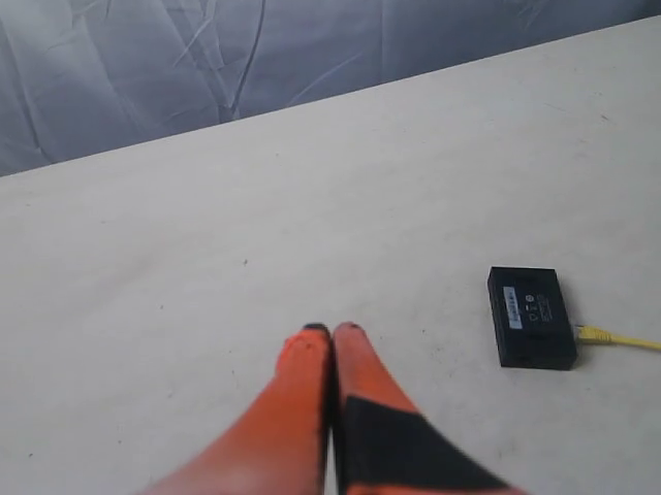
From one end to the other, the box is roughly 84 millimeters.
Edge to edge, the box spans 57 millimeters.
The scene depth at the box is 405 millimeters.
